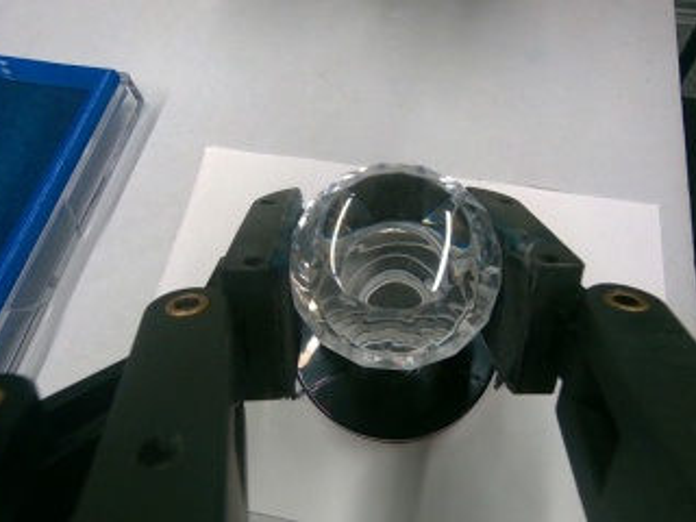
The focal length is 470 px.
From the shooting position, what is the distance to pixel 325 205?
0.102 meters

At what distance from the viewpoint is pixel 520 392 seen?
0.090m

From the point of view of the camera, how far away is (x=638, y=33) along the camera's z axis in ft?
0.560

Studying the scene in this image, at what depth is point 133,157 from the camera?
6.44 inches

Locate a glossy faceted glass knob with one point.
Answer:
[396, 270]

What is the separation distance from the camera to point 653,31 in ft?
0.561

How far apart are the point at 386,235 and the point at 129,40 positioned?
150 millimetres

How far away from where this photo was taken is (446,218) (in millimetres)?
101

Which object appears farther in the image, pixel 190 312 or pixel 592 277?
pixel 592 277

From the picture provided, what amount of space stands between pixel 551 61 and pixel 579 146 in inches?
1.48

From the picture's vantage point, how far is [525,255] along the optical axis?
0.083m

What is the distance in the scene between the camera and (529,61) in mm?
169

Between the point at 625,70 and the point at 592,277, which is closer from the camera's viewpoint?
the point at 592,277

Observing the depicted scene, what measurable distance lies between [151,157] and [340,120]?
6.7 cm

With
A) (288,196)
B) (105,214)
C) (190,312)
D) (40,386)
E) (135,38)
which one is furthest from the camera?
(135,38)

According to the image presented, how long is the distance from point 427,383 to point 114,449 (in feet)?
0.225

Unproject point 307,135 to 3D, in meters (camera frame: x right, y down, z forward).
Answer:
(-0.014, -0.043, 0.162)

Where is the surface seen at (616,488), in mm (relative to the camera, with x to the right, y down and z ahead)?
(36, 30, 62)
